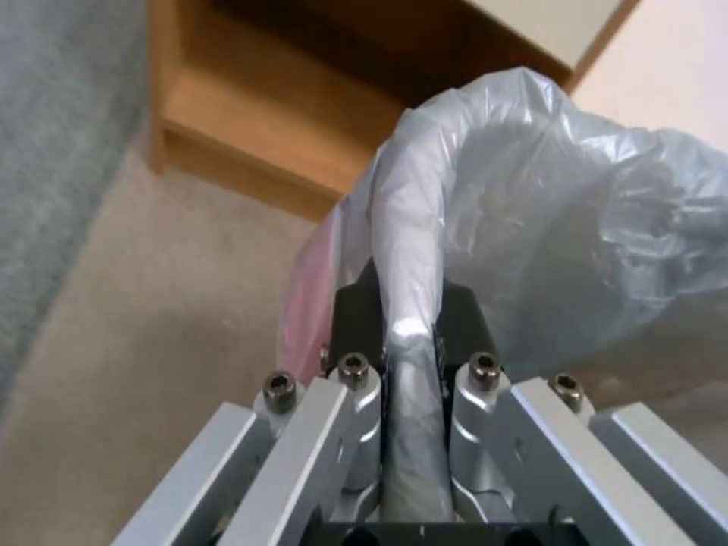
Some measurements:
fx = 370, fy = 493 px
depth at the spot at pixel <73, 158> - 40 cm
depth at the spot at pixel <666, 74> - 73 cm
depth at the spot at pixel <694, 67> - 72 cm
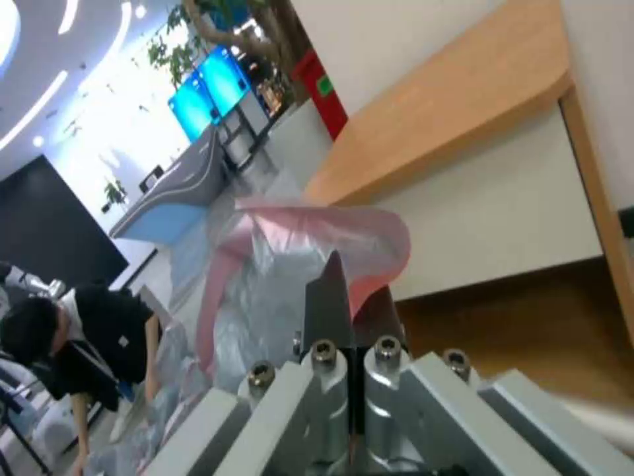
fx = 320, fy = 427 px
depth at the spot at pixel <458, 307> - 72 cm
depth at the spot at pixel <415, 40> - 65 cm
depth at the spot at pixel <560, 110> - 31 cm
